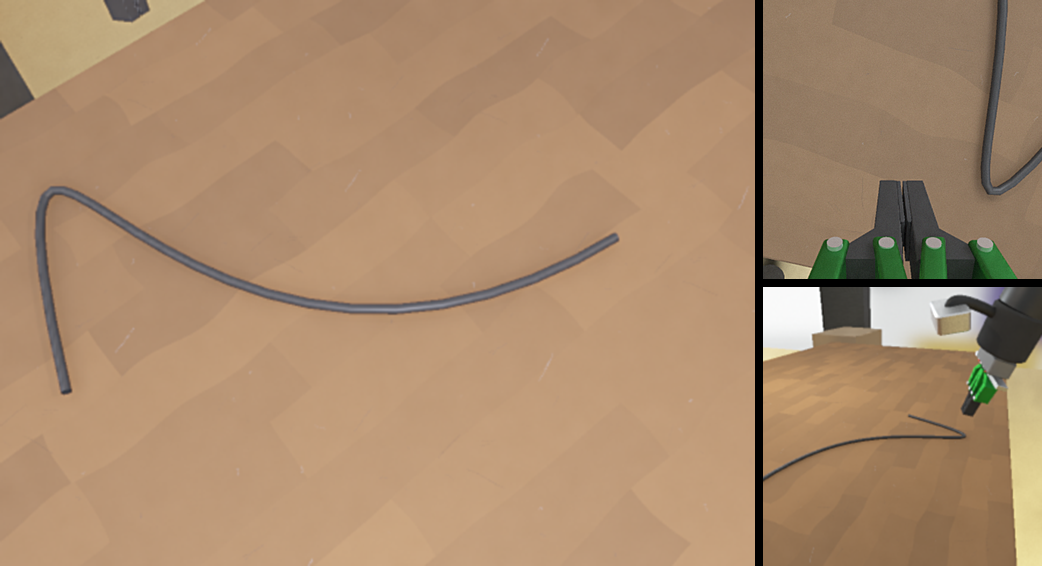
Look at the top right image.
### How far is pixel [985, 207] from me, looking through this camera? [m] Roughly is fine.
0.27 meters or so.

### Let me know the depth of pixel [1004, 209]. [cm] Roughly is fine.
I'd say 28 centimeters.

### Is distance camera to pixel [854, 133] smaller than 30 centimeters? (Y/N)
Y.

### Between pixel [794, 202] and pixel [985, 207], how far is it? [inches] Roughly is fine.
5 inches or so.

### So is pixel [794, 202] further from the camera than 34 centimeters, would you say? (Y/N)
N.

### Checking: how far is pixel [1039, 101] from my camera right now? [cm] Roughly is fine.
I'd say 27 centimeters.

